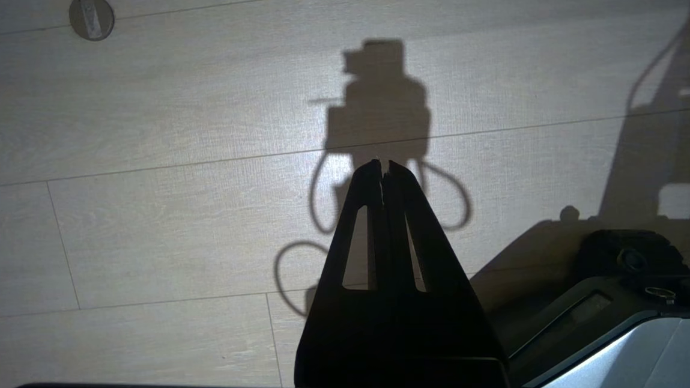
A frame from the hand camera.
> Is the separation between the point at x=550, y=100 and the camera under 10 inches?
No
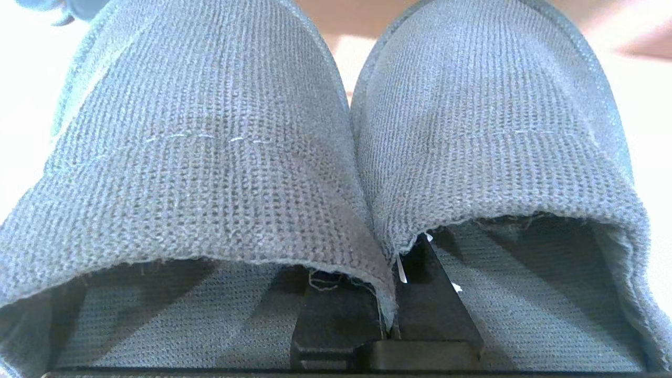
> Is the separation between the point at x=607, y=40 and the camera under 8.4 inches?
No
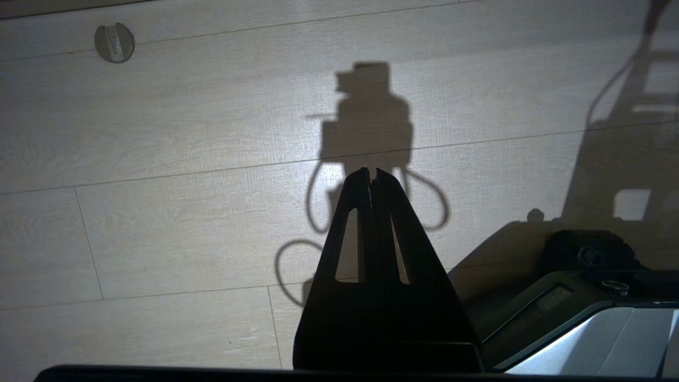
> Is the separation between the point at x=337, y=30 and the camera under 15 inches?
No
